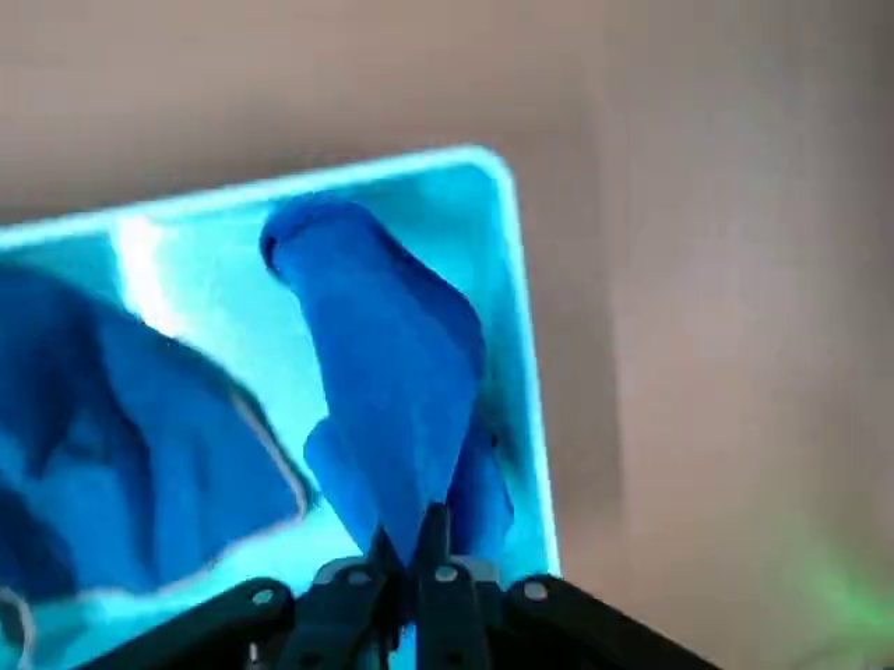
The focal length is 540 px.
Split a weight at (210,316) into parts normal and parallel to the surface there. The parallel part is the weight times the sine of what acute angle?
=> 2 degrees
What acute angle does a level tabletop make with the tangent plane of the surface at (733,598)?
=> 0 degrees
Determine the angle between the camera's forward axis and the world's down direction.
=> 17 degrees
